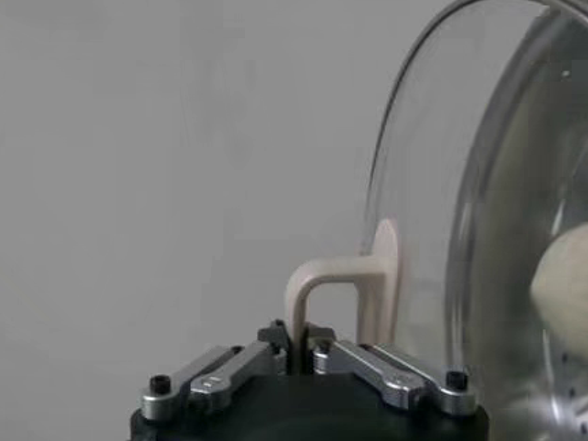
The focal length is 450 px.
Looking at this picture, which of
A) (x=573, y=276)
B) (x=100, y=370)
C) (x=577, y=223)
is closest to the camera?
(x=573, y=276)

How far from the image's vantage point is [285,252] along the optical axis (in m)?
0.520

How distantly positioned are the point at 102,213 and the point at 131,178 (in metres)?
0.053

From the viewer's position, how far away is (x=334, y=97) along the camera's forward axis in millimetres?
502

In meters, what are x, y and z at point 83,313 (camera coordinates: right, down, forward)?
(-0.255, 0.113, 0.525)

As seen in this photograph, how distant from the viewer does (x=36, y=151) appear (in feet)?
1.659

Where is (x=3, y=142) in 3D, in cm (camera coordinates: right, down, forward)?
(-34.0, -9.2, 50.4)

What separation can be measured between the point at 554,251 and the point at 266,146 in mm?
320

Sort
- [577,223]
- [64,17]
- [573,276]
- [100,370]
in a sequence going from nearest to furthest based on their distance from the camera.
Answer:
[573,276]
[577,223]
[64,17]
[100,370]

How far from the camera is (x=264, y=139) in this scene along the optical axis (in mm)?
507

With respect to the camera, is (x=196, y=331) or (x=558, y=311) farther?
(x=196, y=331)

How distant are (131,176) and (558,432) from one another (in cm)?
46.1

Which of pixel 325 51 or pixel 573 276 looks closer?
pixel 573 276

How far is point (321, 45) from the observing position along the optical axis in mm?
495

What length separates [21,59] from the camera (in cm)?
49.6

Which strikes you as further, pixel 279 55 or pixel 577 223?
pixel 279 55

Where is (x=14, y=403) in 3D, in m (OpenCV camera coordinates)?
(-0.351, 0.229, 0.534)

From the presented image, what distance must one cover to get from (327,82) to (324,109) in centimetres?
3.0

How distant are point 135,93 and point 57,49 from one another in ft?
0.333

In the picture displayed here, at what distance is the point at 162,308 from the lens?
525 mm

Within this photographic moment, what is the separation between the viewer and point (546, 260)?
0.880 feet

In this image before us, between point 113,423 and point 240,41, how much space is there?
18.92 inches

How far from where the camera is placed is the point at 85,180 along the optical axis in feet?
1.673
